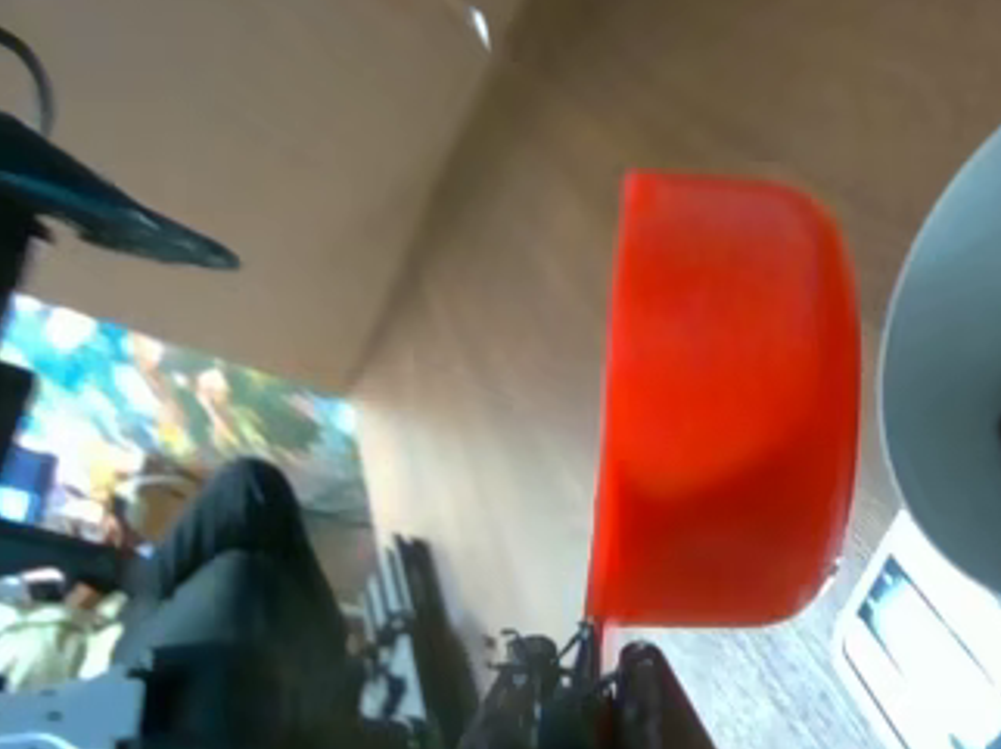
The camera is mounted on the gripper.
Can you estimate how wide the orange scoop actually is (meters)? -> Around 0.025 meters.
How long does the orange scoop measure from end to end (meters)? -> Around 0.048 meters.
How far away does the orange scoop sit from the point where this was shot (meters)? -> Around 0.100 meters.
